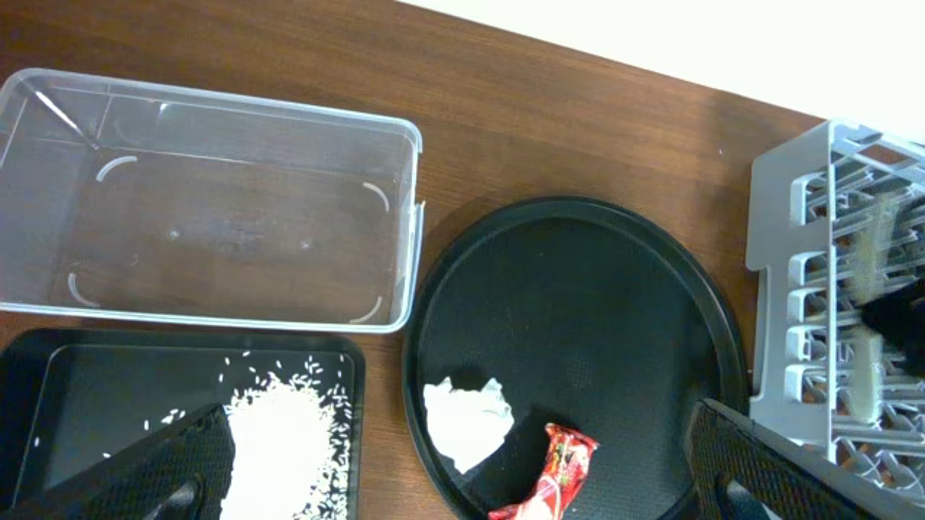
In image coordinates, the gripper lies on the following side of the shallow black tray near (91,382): right.
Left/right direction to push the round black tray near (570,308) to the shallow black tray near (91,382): left.
